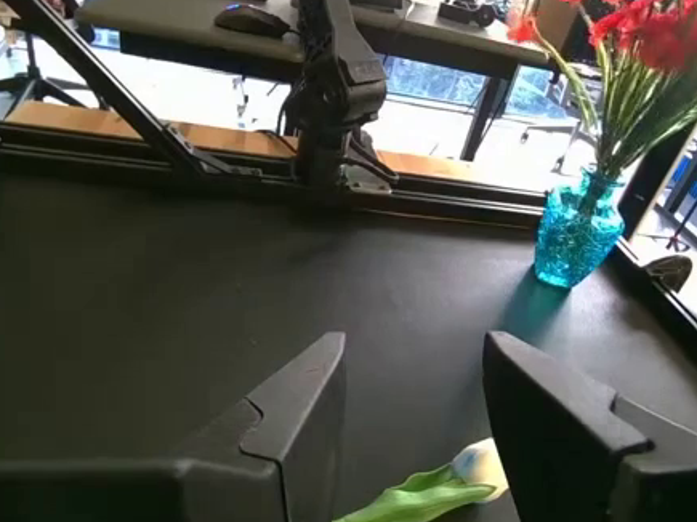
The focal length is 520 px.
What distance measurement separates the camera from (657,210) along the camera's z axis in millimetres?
3041

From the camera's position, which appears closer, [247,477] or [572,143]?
[247,477]

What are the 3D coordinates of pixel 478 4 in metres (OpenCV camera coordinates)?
(0.261, -0.517, 1.033)

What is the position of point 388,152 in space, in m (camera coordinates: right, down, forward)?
(0.056, -0.150, 0.724)

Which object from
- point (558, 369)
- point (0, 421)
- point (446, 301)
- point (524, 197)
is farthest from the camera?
point (524, 197)

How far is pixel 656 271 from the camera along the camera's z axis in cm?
57.2

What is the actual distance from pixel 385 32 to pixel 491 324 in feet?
1.979

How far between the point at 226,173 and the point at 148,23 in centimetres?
44.1

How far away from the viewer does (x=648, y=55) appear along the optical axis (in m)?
0.394

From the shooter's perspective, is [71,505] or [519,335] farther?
[519,335]

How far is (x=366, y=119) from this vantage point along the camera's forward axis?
533mm

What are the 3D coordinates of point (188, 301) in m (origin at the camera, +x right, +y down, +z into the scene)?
(-0.128, 0.033, 0.423)

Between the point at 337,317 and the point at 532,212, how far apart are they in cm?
33.5

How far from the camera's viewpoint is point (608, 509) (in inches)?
2.34

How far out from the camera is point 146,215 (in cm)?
51.3

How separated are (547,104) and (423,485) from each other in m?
3.605

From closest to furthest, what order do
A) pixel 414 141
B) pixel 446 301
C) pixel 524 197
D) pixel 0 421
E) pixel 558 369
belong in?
pixel 558 369 → pixel 0 421 → pixel 446 301 → pixel 524 197 → pixel 414 141

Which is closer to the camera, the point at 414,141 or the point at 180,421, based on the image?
the point at 180,421

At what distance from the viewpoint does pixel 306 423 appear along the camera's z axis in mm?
67

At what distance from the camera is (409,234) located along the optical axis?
582 mm

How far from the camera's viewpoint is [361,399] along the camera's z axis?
1.225 feet

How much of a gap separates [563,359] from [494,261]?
0.483 feet

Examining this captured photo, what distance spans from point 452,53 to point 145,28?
513 millimetres
